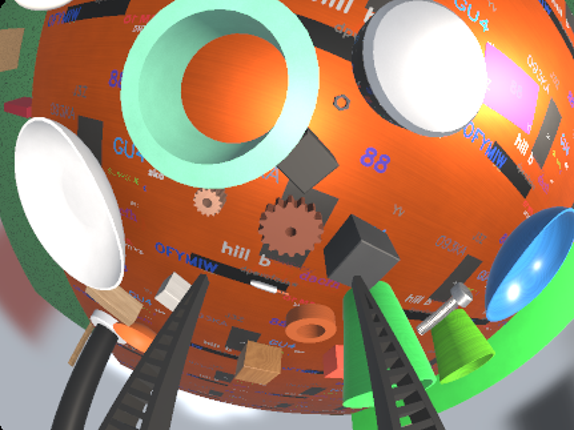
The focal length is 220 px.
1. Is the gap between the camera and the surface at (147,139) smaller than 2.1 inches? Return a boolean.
false
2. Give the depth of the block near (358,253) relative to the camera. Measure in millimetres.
Estimated at 143 millimetres.
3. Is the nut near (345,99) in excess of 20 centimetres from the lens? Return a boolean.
false
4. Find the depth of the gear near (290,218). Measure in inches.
Looks like 6.3 inches.
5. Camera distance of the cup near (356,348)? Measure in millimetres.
It's about 150 millimetres away.
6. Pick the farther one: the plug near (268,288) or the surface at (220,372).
The more distant is the surface at (220,372).
